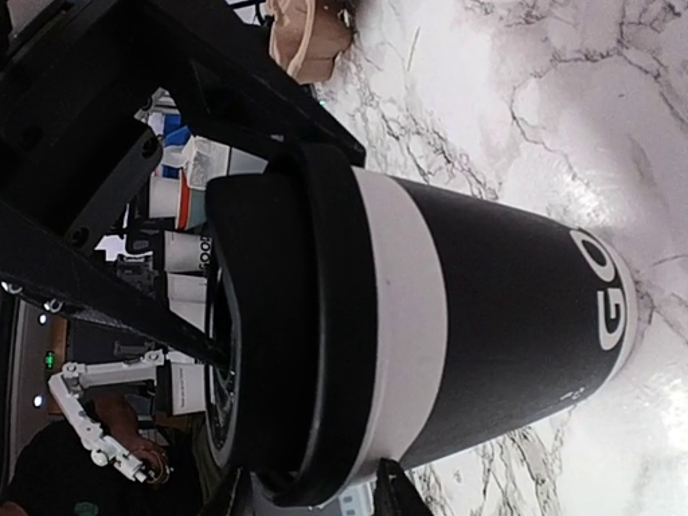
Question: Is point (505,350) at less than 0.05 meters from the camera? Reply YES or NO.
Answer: NO.

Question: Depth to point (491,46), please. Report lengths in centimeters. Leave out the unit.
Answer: 19.9

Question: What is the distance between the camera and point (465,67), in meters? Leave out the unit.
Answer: 0.217

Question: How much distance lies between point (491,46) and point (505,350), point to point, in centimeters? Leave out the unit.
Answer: 16.1

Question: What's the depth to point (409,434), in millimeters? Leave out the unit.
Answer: 87

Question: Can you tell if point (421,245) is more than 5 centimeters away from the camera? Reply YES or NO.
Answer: YES.

